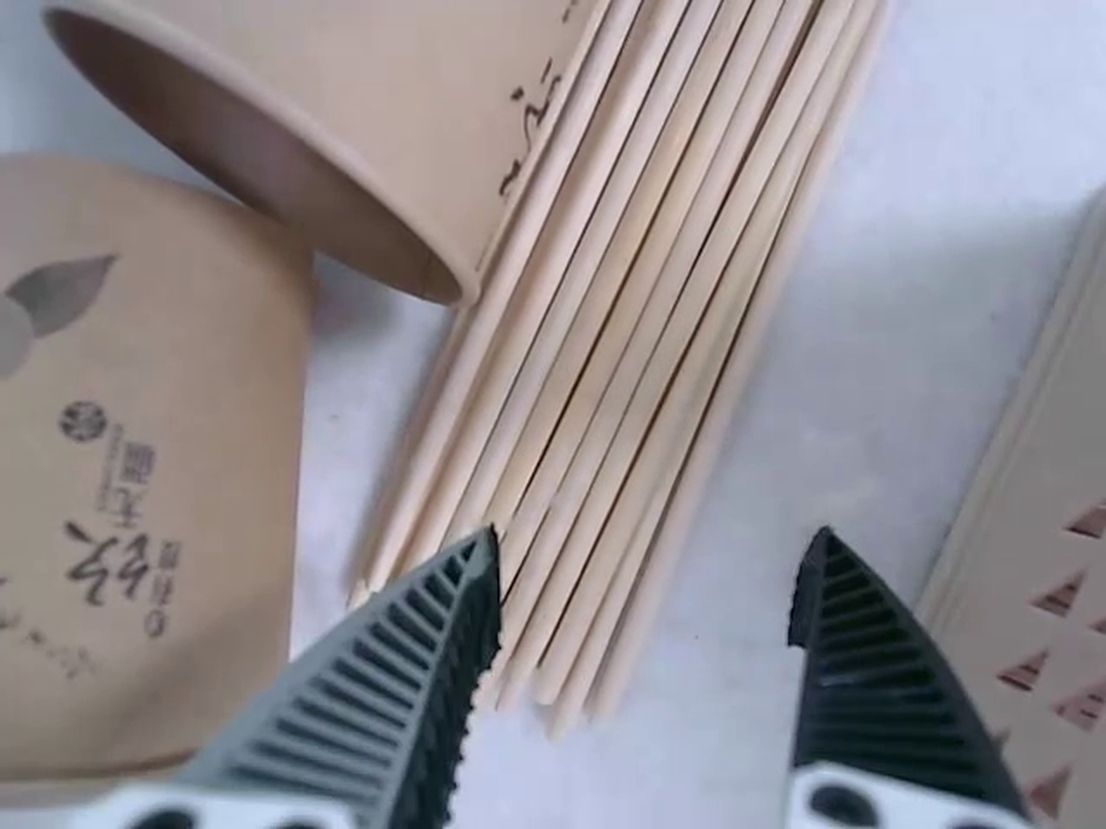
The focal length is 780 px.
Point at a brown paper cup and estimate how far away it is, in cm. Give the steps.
Location: (156, 301)
Opposite edges: (156, 180), (156, 767)
Size in the image = 767 - 180 = 587 px
Actual size: about 7.4 cm
Distance from the camera = focal length * actual size / size in the image = 780 * 7.4 / 587 = 9.8 cm
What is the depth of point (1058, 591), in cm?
13.4
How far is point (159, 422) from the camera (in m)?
0.10
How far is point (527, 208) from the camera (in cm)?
15.4
